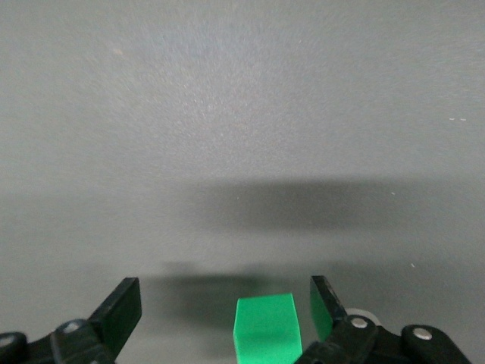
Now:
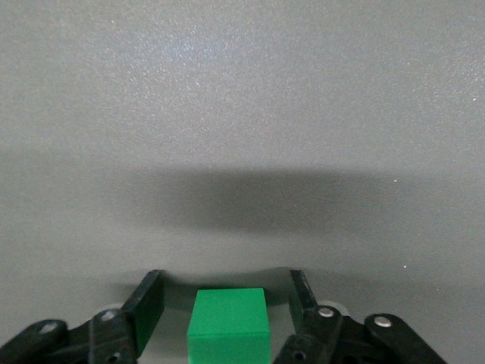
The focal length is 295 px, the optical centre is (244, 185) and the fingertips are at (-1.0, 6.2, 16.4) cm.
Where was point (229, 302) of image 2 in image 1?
[264, 307]
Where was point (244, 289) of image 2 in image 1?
[275, 296]
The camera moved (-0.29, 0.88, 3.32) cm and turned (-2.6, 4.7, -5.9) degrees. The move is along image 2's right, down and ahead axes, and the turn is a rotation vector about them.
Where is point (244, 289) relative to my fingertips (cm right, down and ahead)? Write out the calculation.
In image 1: (275, 296)
Lens distortion: small
With the camera's turn undone = (275, 296) rotated by (2.6, -4.7, 5.9) degrees = (240, 282)
Disparity in y = 282 - 289 = -7 px, too small to triangulate
Depth: about 14.9 cm
Right of the camera = (x - centre x) * depth / focal length = (244 - 244) * 14.9 / 295 = 0.0 cm
Down from the camera = (y - centre y) * depth / focal length = (289 - 185) * 14.9 / 295 = 5.3 cm
From the fingertips = (right, down, depth) - fingertips = (0.0, 5.3, 14.9) - (-1.0, 6.2, 16.4) = (1.0, -0.9, -1.5) cm
Between the fingers? maybe
